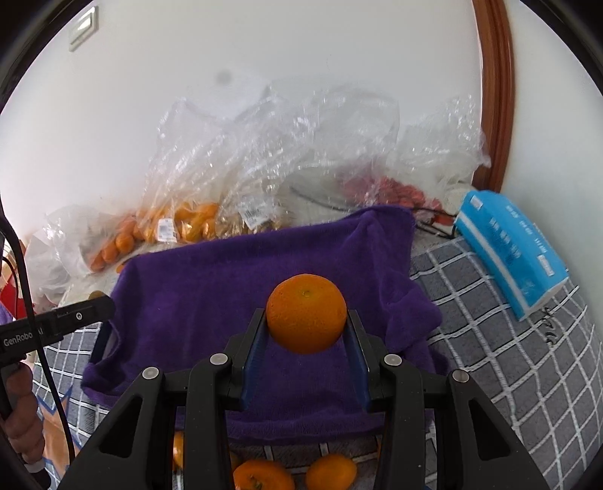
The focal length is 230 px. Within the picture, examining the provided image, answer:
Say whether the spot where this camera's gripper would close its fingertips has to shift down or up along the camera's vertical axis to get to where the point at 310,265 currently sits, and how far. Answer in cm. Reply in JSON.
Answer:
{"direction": "up", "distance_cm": 2.7}

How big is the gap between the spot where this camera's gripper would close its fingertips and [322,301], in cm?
3.1

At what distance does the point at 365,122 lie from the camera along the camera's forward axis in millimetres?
192

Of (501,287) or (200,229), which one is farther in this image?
(200,229)

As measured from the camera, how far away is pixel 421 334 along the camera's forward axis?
0.483 ft

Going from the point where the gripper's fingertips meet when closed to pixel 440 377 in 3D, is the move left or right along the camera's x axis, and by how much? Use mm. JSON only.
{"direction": "right", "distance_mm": 49}

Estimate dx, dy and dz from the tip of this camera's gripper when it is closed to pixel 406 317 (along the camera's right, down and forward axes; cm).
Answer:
(7.6, 1.0, 3.2)

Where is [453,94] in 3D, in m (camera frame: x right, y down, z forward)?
(0.288, -0.315, 0.298)

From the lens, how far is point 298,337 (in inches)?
3.90

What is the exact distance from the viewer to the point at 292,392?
0.161m

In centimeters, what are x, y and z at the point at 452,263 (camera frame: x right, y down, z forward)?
(16.4, 0.8, 22.3)

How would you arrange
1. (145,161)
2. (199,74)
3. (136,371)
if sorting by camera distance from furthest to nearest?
(145,161) > (199,74) > (136,371)

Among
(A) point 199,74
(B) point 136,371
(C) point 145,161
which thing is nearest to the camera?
(B) point 136,371

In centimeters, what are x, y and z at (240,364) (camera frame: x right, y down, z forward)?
(-2.3, 3.7, 7.2)

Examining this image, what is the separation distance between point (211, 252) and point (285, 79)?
11.25 inches

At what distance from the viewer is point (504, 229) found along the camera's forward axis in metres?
0.175

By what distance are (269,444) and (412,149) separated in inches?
16.17

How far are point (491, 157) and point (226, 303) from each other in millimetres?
565

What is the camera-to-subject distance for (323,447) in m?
0.128

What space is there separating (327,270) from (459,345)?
0.157m

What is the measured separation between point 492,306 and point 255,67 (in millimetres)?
444

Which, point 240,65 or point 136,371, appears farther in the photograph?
point 240,65

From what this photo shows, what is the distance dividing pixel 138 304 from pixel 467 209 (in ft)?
1.409

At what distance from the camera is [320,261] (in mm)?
256

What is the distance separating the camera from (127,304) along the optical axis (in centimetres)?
22.6

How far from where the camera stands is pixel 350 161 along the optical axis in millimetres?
235

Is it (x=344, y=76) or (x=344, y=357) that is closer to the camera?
(x=344, y=357)
